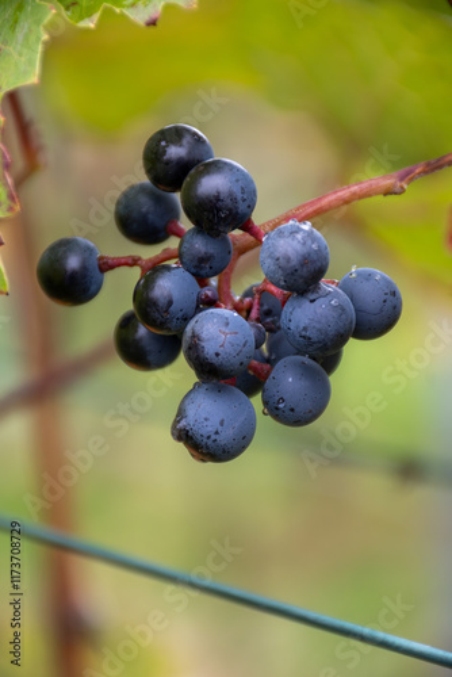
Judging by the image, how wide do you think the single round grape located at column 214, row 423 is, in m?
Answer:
0.014 m.
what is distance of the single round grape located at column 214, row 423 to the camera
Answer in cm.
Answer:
18.0 cm.
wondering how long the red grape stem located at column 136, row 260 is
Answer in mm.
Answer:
15 mm.
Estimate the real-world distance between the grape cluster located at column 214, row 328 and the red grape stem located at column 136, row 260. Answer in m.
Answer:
0.031 m.
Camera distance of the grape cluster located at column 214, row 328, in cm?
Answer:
17.5 cm.
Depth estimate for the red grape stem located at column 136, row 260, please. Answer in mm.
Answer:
200 mm.
